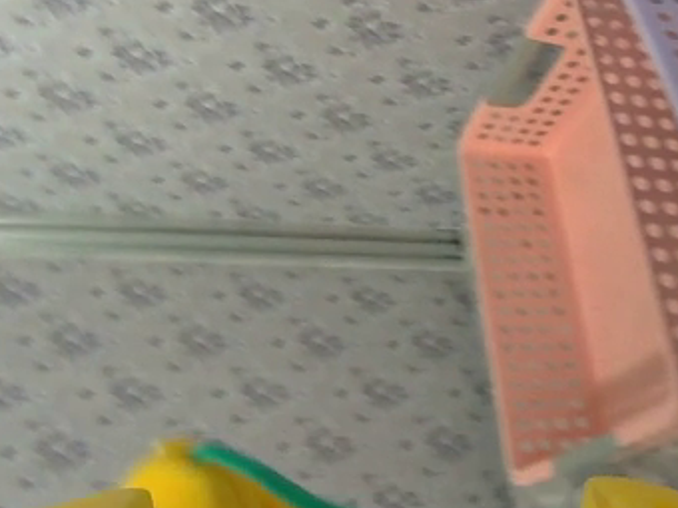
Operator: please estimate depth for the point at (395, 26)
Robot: Roughly 66.4 centimeters.
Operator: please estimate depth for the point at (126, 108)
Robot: Roughly 72.6 centimeters.
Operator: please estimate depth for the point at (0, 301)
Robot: Roughly 81.8 centimeters.
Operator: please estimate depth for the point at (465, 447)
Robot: Roughly 83.2 centimeters.
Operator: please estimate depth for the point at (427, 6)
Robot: Roughly 65.0 centimeters.
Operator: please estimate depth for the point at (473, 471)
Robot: Roughly 82.0 centimeters.
